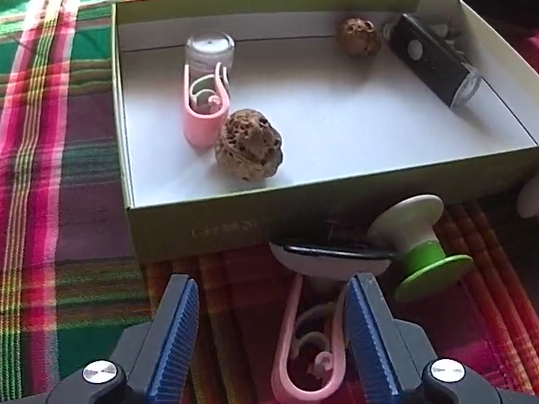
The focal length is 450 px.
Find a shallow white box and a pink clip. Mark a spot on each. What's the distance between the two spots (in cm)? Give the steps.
Shallow white box: pixel (369, 139), depth ≈ 22.7 cm
Pink clip: pixel (203, 96), depth ≈ 21.5 cm
Offset across the image ≈ 8.6 cm
Depth offset = 22.7 - 21.5 = 1.2 cm
Distance = √(offset across the image² + depth offset²) = √(8.6² + 1.2²) = 8.7 cm
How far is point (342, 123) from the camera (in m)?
0.23
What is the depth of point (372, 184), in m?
0.17
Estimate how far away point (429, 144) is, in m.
0.23
